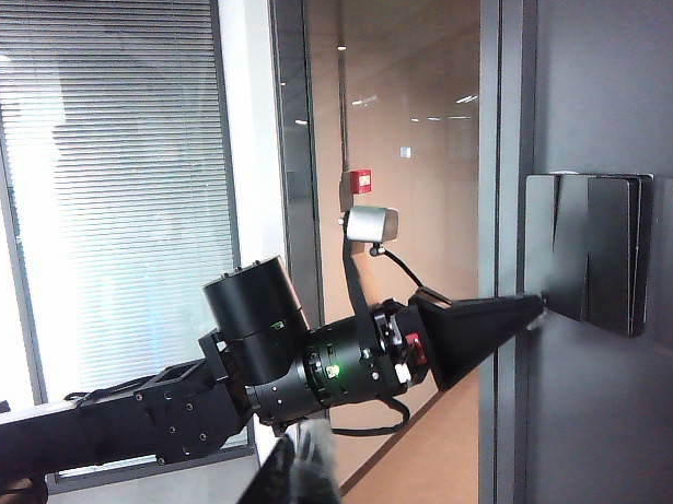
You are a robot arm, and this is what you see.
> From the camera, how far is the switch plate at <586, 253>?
It's about 29 cm away.
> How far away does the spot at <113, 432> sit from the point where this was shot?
I'd estimate 37 cm.
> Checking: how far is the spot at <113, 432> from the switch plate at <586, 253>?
34 cm or so.
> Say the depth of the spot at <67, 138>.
Approximately 168 cm.
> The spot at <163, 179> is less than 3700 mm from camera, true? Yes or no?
yes
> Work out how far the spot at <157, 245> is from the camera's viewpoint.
Looks like 183 cm.
